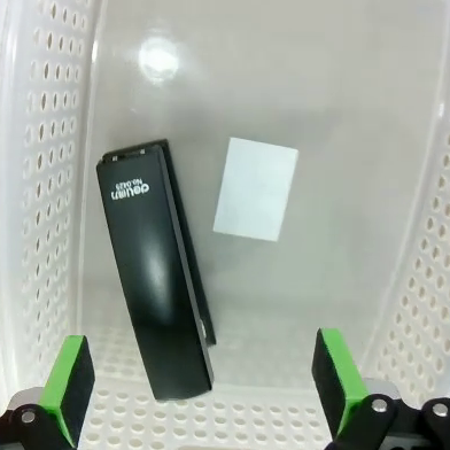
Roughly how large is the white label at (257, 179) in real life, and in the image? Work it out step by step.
Actual size ≈ 4.9 cm
Edge pixels: (247, 236), (264, 144)
Size in pixels = sqrt((264 - 247)^2 + (236 - 144)^2) = 94 px
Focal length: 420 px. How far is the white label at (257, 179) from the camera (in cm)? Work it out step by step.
Depth = focal length * actual size / size in pixels = 420 * 4.9 / 94 = 21.9 cm
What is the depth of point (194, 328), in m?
0.178
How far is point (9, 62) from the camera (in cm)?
12.1
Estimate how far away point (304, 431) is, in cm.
22.8
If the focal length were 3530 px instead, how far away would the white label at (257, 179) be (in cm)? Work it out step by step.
Depth = focal length * actual size / size in pixels = 3530 * 4.9 / 94 = 184.0 cm
